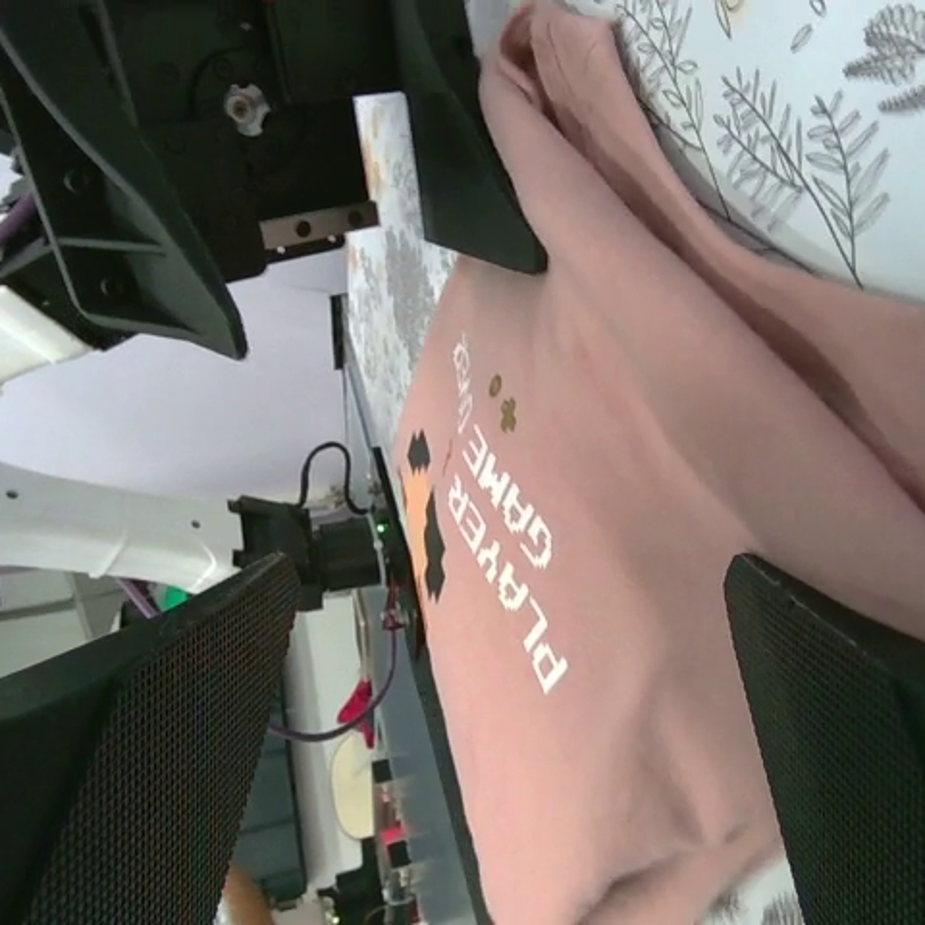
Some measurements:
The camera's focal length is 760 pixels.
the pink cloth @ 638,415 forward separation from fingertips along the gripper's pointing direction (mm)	40
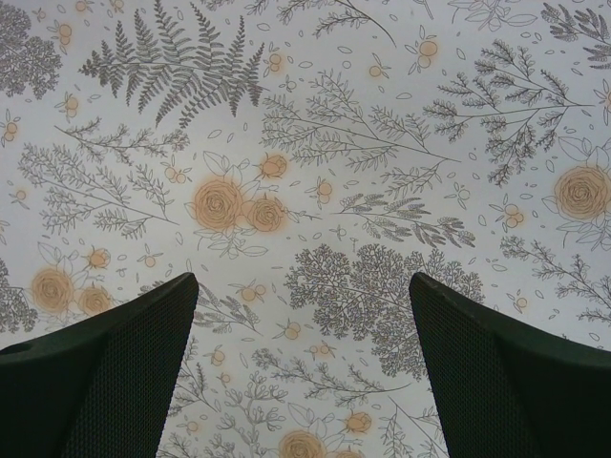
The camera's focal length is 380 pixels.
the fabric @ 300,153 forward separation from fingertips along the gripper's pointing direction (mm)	158
